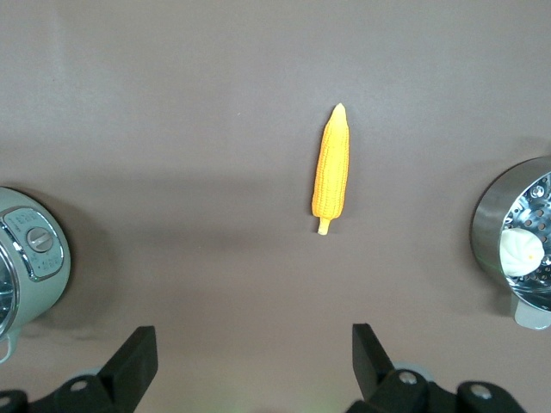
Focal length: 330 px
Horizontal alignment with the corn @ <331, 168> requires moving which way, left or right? The answer is right.
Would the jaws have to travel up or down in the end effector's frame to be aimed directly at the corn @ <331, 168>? It's up.
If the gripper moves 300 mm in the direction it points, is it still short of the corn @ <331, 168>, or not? Yep
